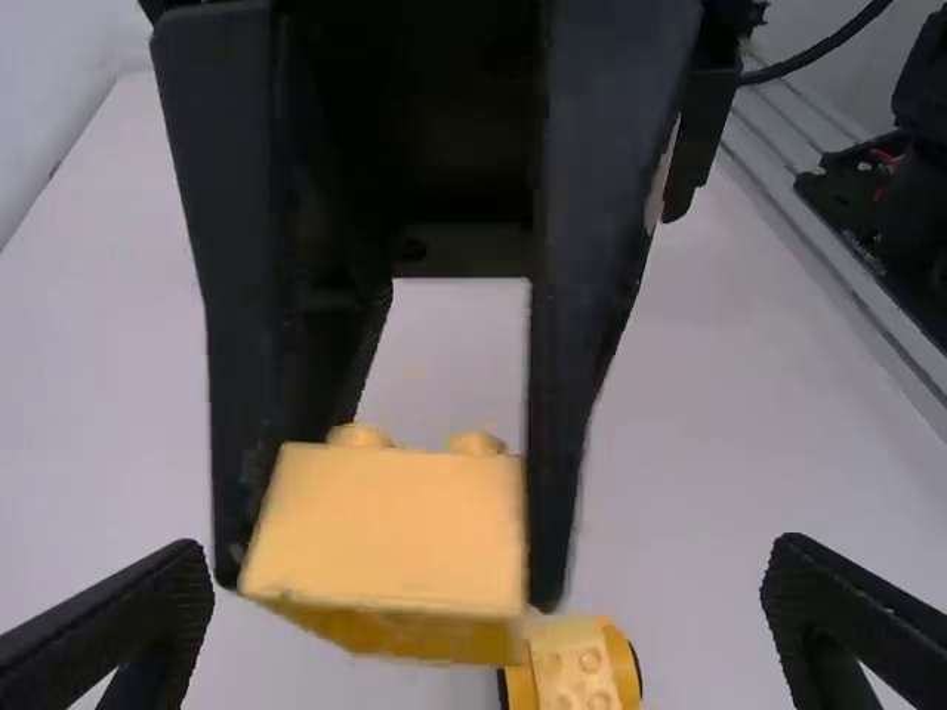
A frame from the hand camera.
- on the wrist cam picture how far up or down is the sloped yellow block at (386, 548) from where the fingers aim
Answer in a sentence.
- Measured in the wrist cam image, the sloped yellow block at (386, 548)'s vertical distance from the end effector's aim line is 2.5 cm up.
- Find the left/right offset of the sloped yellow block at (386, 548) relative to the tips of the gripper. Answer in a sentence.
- The TCP must translate sideways to align with the sloped yellow block at (386, 548), by 1.2 cm to the left.
